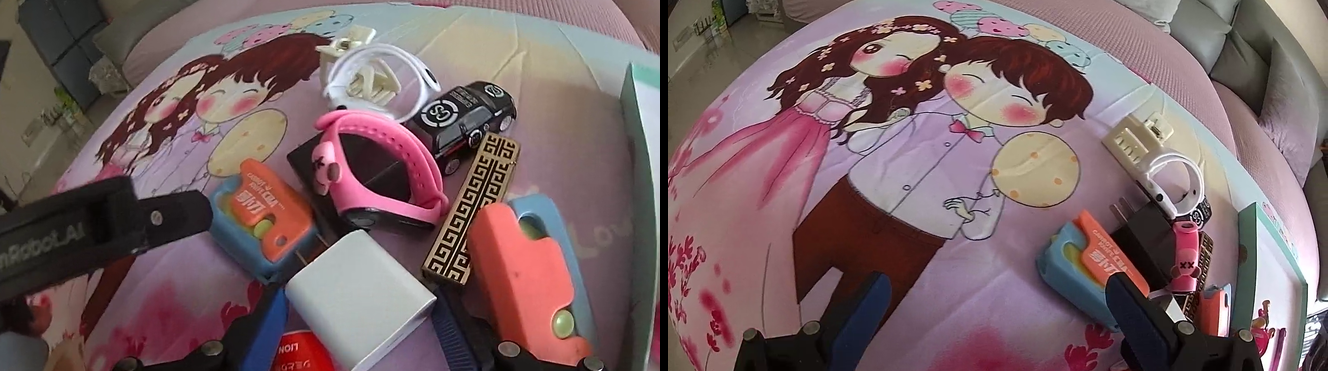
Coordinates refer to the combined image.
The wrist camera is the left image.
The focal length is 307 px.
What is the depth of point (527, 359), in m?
0.067
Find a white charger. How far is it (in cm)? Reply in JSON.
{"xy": [359, 298], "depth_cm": 10.2}
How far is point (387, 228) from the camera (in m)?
0.135
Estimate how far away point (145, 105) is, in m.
0.312
